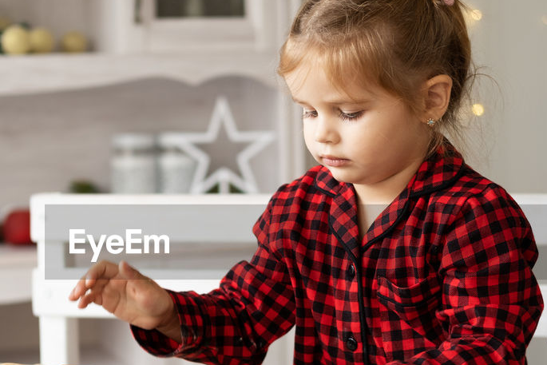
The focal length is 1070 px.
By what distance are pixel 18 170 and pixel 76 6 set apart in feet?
1.64

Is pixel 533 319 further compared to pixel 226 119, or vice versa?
pixel 226 119

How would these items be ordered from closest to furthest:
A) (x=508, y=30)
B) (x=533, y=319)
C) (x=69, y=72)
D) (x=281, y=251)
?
(x=533, y=319)
(x=281, y=251)
(x=69, y=72)
(x=508, y=30)

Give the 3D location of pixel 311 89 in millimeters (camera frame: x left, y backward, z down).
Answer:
(-39, -1128, -96)

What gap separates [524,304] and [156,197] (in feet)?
2.20

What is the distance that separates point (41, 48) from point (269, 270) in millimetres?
1636

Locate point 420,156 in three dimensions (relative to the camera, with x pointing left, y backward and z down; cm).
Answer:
(-16, -122, -3)

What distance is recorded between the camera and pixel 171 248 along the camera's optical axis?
233 cm

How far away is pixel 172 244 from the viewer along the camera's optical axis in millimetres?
2153

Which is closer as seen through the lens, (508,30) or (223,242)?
(223,242)

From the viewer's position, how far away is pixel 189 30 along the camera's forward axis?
283cm

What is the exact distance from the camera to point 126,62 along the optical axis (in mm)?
2775

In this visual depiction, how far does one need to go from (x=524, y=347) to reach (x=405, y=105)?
285 millimetres

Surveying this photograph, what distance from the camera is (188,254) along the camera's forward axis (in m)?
2.72

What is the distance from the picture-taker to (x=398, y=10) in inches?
46.5

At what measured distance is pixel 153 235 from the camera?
1.62m

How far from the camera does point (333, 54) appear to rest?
1.13 metres

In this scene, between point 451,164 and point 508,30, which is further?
point 508,30

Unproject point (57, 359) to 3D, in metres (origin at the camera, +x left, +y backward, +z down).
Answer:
(0.32, -1.58, 0.26)

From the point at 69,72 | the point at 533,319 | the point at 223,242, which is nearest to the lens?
the point at 533,319

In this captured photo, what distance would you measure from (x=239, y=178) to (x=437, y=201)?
1819mm

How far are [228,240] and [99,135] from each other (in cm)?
163

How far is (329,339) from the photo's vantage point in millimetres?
1276
